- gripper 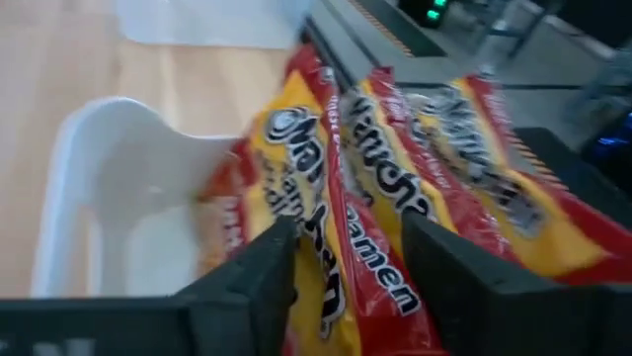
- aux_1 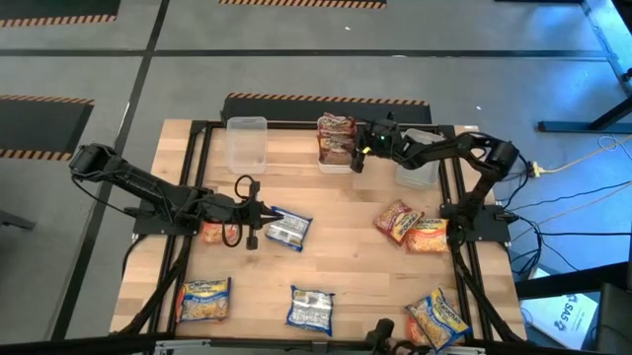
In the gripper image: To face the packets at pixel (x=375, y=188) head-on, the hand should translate 0.012 m right and 0.010 m up.
